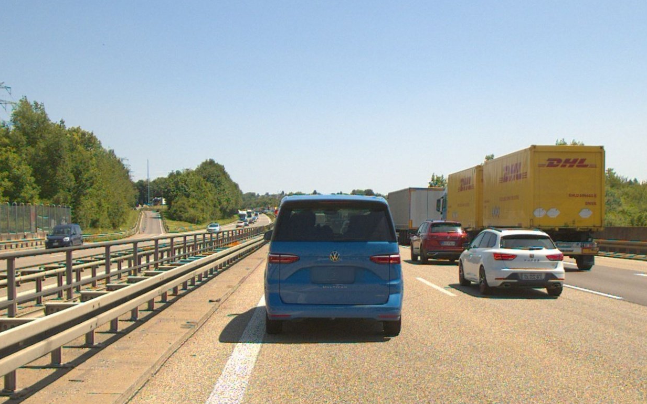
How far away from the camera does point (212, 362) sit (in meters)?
9.18

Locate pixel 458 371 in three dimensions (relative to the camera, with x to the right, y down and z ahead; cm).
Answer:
(139, 167, 867)

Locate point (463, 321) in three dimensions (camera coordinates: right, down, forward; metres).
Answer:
(2.17, 1.77, 13.11)

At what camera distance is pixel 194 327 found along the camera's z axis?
11727mm

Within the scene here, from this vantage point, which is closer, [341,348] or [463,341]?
[341,348]

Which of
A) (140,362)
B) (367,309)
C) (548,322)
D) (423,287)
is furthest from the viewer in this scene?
(423,287)

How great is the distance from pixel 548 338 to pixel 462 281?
454 inches

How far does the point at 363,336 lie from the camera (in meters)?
11.4

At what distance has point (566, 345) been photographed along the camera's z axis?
35.0ft

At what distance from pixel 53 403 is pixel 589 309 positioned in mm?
10998

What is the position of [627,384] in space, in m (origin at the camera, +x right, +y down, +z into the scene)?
(2.93, 1.67, 8.10)

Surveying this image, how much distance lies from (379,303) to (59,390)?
470cm

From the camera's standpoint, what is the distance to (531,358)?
9501 mm

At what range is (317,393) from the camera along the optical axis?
7.53 meters

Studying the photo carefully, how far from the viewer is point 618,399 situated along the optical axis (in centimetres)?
737

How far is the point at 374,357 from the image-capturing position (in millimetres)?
9629

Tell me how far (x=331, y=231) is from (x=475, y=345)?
2.32m

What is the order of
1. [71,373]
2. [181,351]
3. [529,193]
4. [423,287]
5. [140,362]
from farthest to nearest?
[529,193] → [423,287] → [181,351] → [140,362] → [71,373]

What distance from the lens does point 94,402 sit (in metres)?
6.83

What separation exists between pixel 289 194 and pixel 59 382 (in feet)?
16.0

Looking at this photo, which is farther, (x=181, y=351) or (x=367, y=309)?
(x=367, y=309)

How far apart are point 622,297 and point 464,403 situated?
1214 centimetres
